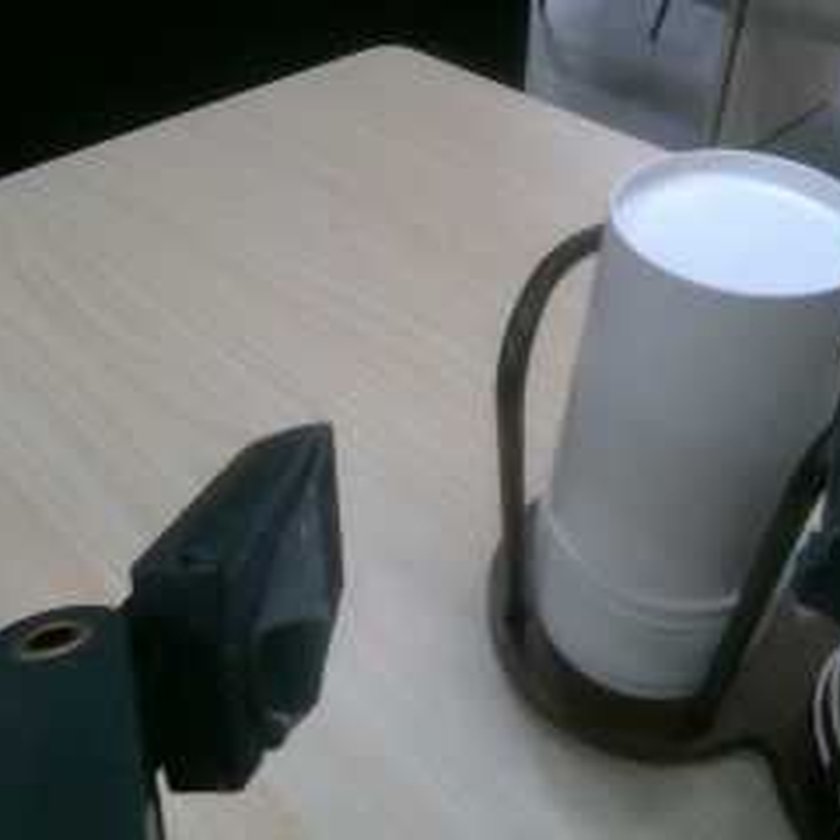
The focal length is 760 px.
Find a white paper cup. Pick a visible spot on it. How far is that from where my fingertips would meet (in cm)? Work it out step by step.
Where the fingertips would meet: pixel (569, 478), depth ≈ 11.2 cm
White paper cup: pixel (740, 250), depth ≈ 15.9 cm
Ahead = object depth − fingertip depth = 15.9 − 11.2 = 4.7 cm
Right of the fingertips ≈ 4.0 cm
Down from the fingertips ≈ -4.4 cm
Distance = √(ahead² + right² + down²) = √(4.7² + 4.0² + (-4.4)²) = 7.6 cm
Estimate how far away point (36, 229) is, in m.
0.422
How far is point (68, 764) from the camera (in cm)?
5.1
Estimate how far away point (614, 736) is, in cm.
22.5
